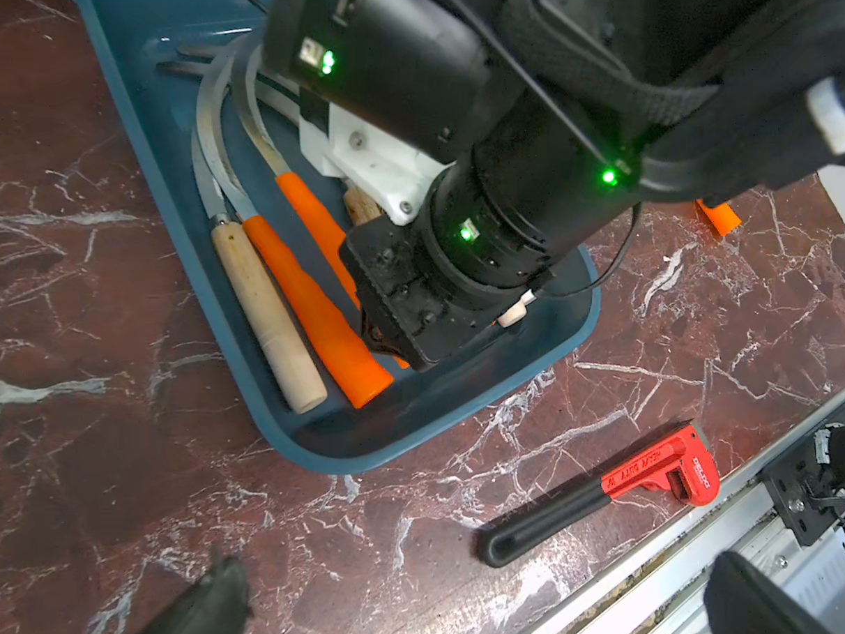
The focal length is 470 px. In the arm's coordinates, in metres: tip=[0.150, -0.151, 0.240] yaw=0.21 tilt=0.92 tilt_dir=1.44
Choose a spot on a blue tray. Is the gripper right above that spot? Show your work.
Blue tray: pixel (151, 5)
Going straight down, the gripper lands at: (327, 529)
Offset right in the picture ~ -0.156 m
Offset up in the picture ~ 0.318 m
Picture right, in the arm's axes = (cos(yaw), sin(yaw)) = (cos(0.21), sin(0.21)) = (0.978, 0.208)
Picture up, in the arm's axes = (-sin(yaw), cos(yaw)) = (-0.208, 0.978)
Move = offset right * picture right + offset up * picture up = -0.156 * (0.978, 0.208) + 0.318 * (-0.208, 0.978) = (-0.219, 0.279) m
Goal = tip + move = (0.150, -0.151) + (-0.219, 0.279) = (-0.069, 0.128) m
Length of the move = sqrt((-0.219)**2 + 0.279**2) = 0.355 m
Lined up (within 0.02 m)? 0.355 >= 0.02, so no
